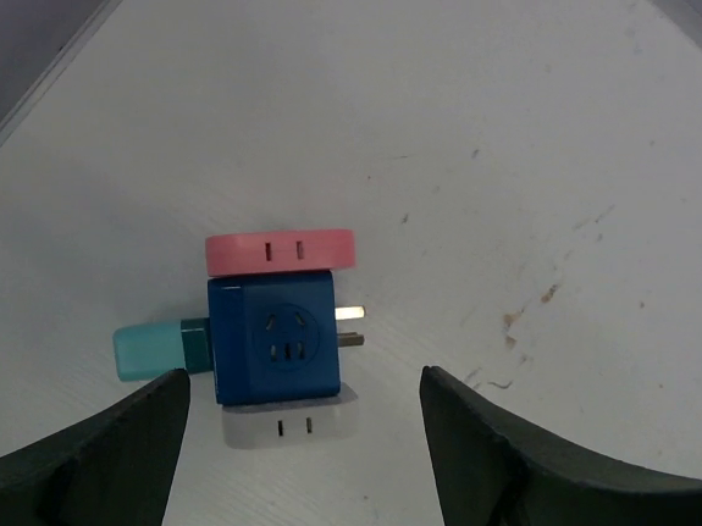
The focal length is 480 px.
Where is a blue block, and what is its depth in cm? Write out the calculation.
Pixel: (274, 336)
Edge pixels: (211, 343), (336, 333)
Apparent size = sqrt((336 - 211)**2 + (343 - 333)**2) = 125 px
Actual size ~ 5.8 cm
Depth = focal length * actual size / apparent size = 480 * 5.8 / 125 = 22.3 cm
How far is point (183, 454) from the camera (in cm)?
27.0
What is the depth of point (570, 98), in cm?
30.7
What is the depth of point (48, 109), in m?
0.259
